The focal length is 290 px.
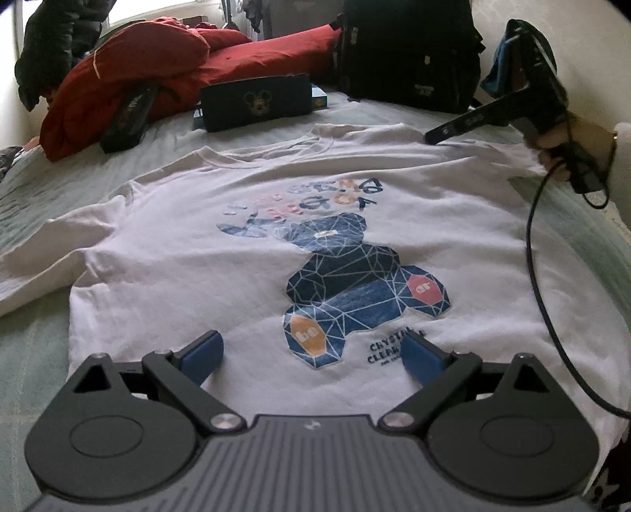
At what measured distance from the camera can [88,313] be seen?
16.2 centimetres

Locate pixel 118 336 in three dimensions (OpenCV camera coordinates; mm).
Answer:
(-123, 45, 153)

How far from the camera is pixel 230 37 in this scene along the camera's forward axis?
0.739m

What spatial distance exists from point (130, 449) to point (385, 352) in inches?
5.09

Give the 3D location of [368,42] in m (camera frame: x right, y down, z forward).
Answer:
(0.124, -0.498, 0.510)

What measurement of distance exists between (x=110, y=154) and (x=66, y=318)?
43.0 cm

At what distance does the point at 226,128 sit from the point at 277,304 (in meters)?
0.394

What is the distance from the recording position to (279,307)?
0.561 feet

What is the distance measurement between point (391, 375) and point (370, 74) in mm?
642

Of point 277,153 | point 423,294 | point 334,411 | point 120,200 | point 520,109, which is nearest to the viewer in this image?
point 334,411

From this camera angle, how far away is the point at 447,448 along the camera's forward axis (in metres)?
0.047

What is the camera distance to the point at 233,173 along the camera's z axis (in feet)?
0.973

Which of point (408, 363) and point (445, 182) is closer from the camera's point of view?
point (408, 363)

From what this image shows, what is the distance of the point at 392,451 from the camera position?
4.9 cm

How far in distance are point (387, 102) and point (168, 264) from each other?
1.901 ft

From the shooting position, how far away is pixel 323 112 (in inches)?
18.70

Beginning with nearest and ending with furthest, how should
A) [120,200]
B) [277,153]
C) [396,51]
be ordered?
[120,200] → [277,153] → [396,51]

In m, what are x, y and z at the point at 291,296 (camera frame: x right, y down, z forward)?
(-0.013, 0.019, 0.177)

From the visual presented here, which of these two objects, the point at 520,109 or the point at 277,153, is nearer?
the point at 520,109

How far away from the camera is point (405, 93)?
54.6 cm

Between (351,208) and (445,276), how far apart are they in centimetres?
9.7

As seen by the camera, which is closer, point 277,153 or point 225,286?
point 225,286

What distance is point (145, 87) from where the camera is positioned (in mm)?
519
